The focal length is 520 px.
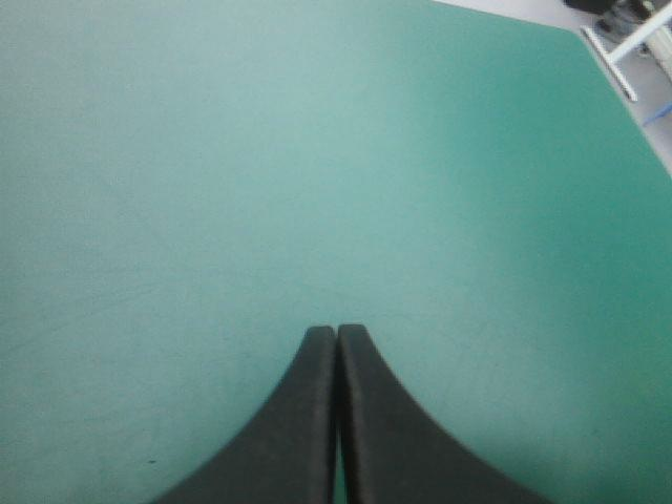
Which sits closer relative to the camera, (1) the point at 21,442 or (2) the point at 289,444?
(2) the point at 289,444

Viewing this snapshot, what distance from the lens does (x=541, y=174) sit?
59.1 cm

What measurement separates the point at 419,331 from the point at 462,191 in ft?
0.55

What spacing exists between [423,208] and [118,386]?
0.960 ft

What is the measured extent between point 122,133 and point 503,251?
0.34 m

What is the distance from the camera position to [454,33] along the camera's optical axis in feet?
2.17

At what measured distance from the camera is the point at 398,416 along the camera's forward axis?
79 millimetres

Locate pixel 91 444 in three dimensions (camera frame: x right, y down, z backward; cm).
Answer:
(-12.3, 11.1, -26.7)

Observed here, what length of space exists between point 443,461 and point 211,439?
0.26 m

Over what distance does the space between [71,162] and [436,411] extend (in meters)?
0.30

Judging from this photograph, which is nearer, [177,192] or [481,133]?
[177,192]

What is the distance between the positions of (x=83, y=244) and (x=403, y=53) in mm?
408

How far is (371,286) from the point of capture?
40.3 cm

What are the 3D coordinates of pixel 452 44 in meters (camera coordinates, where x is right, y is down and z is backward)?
(0.146, -0.224, -0.644)

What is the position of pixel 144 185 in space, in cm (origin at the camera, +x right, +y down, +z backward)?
(-12.8, -2.8, -35.3)

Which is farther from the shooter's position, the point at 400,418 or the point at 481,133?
the point at 481,133

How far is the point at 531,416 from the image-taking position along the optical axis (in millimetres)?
414

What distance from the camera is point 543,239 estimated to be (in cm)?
52.9

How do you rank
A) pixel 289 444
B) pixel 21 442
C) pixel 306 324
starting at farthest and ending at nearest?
pixel 306 324 > pixel 21 442 > pixel 289 444

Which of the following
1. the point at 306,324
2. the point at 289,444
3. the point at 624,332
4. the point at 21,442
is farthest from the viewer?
the point at 624,332

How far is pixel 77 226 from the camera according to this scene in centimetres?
31.8

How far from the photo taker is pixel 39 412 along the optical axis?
26.4 centimetres

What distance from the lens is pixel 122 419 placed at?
0.28 metres
